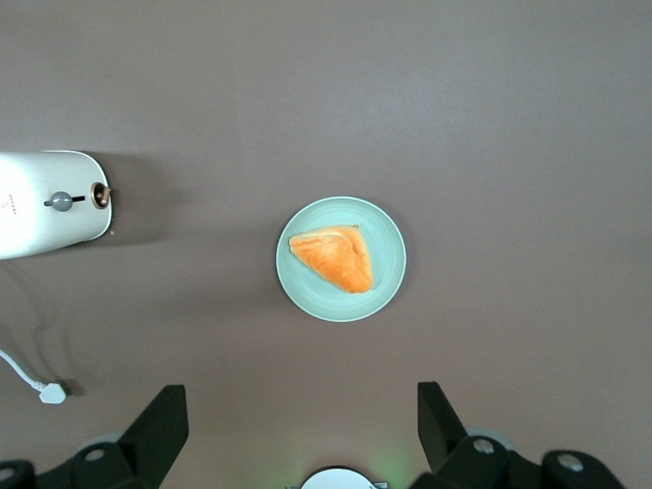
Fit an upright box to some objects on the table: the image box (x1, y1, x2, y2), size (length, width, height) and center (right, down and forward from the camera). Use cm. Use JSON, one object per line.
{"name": "light blue plate", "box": [276, 197, 406, 322], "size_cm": [19.6, 19.6, 1.9], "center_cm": [2.4, 2.5, 62.0]}

